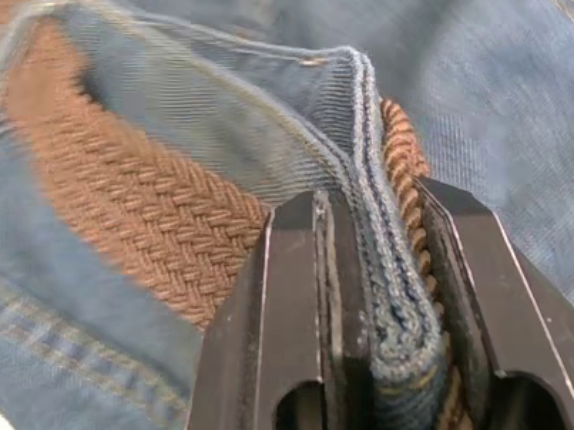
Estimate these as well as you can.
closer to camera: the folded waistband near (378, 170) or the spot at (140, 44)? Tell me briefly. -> Pretty sure it's the folded waistband near (378, 170).
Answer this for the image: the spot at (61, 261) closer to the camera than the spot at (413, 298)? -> no
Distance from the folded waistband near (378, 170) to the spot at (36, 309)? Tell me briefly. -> Best guess: 94 mm.
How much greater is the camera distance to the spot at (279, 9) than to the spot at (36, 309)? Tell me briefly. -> About 25 mm further away.
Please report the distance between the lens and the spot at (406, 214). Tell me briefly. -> Looks like 79 mm.
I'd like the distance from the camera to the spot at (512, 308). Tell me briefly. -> Its depth is about 61 mm.
